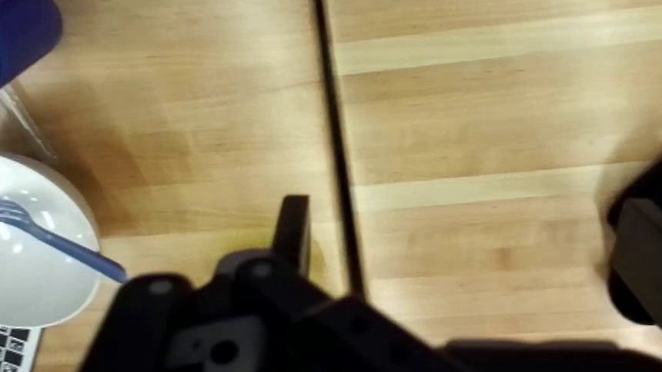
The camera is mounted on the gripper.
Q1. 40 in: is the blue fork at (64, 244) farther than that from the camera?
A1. nope

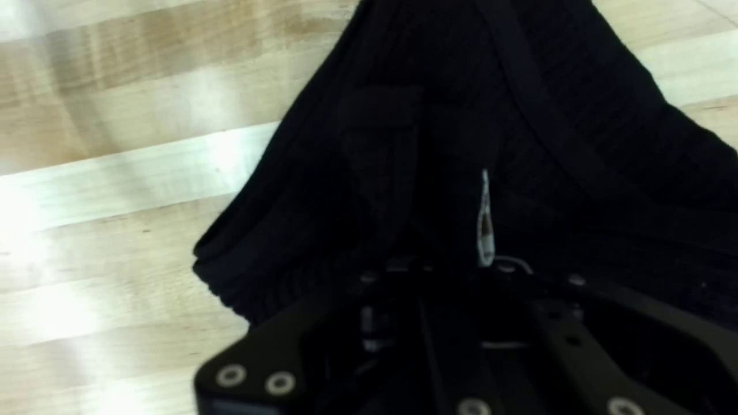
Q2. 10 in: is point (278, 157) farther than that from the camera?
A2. nope

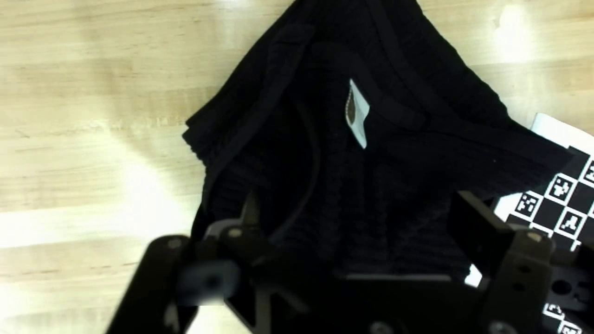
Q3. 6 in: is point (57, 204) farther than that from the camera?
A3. yep

